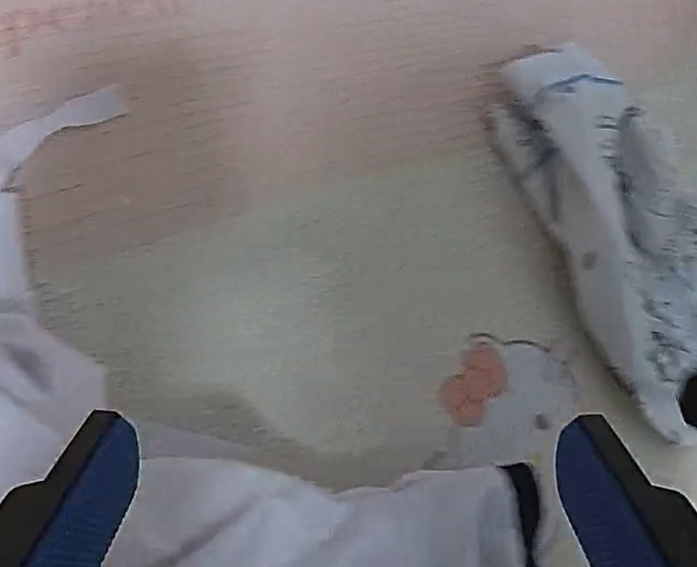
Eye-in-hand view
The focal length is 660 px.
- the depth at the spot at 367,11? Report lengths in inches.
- 14.7in.
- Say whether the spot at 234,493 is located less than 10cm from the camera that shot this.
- Nope.
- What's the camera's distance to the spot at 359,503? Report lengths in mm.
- That's 269mm.
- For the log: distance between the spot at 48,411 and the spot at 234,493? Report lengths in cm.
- Straight line: 7.7cm.
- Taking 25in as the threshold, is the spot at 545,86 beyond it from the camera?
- Nope.
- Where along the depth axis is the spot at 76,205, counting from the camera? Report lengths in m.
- About 0.258m from the camera.
